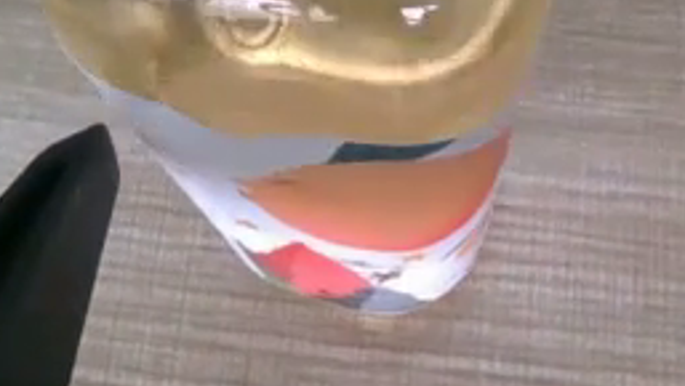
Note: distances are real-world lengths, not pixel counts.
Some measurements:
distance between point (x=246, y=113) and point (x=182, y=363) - 14.8 cm.
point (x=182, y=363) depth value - 21.9 cm.
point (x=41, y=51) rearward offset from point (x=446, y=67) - 17.1 cm.
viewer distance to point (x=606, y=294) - 21.7 cm.
